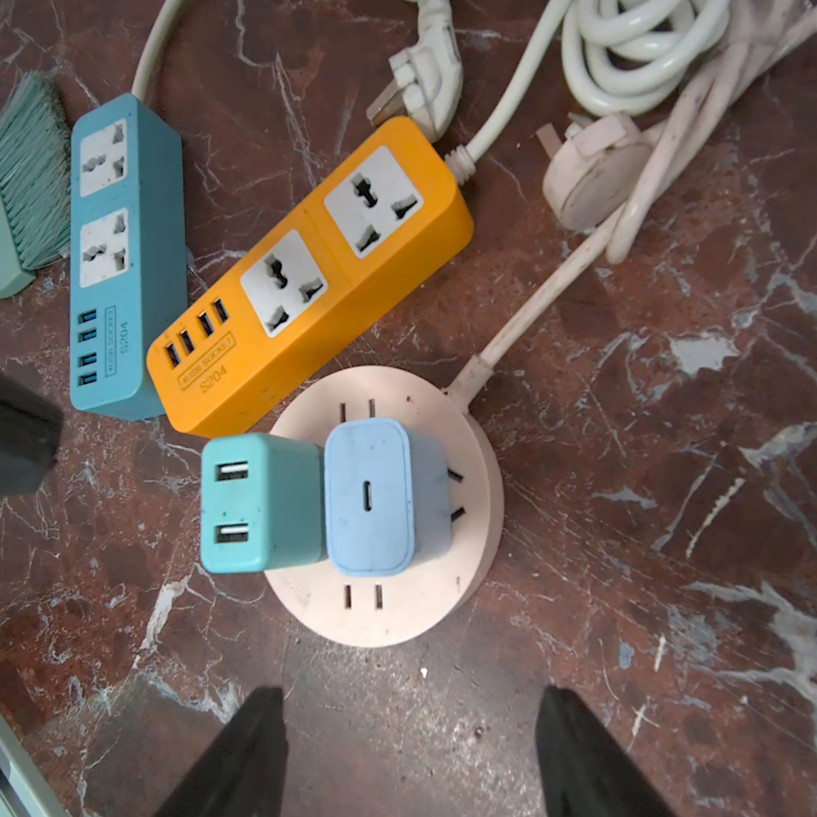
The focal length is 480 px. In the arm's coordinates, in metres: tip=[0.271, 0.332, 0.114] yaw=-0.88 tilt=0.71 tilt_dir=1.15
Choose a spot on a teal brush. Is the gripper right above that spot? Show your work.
Teal brush: pixel (8, 192)
Where the gripper would land: (505, 612)
Gap right in the picture ≈ -0.317 m
Gap up in the picture ≈ 0.231 m
Picture right, in the arm's axes = (cos(yaw), sin(yaw)) = (cos(-0.88), sin(-0.88)) = (0.637, -0.771)
Picture up, in the arm's axes = (-sin(yaw), cos(yaw)) = (0.771, 0.637)
Move = gap right × picture right + gap up × picture up = -0.317 × (0.637, -0.771) + 0.231 × (0.771, 0.637) = (-0.024, 0.392) m
Target = tip + move = (0.271, 0.332) + (-0.024, 0.392) = (0.247, 0.724) m
Length of the move = √((-0.024)² + 0.392²) = 0.393 m
Lined up (within 0.02 m)? 0.393 ≥ 0.02, so no
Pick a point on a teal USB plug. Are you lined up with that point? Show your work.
Teal USB plug: pixel (261, 472)
Where the gripper would land: (505, 612)
Gap right in the picture ≈ -0.059 m
Gap up in the picture ≈ 0.046 m
Picture right, in the arm's axes = (cos(yaw), sin(yaw)) = (cos(-0.88), sin(-0.88)) = (0.637, -0.771)
Picture up, in the arm's axes = (-sin(yaw), cos(yaw)) = (0.771, 0.637)
Move = gap right × picture right + gap up × picture up = -0.059 × (0.637, -0.771) + 0.046 × (0.771, 0.637) = (-0.002, 0.075) m
Target = tip + move = (0.271, 0.332) + (-0.002, 0.075) = (0.269, 0.407) m
Length of the move = √((-0.002)² + 0.075²) = 0.075 m
Lined up (within 0.02 m)? 0.075 ≥ 0.02, so no
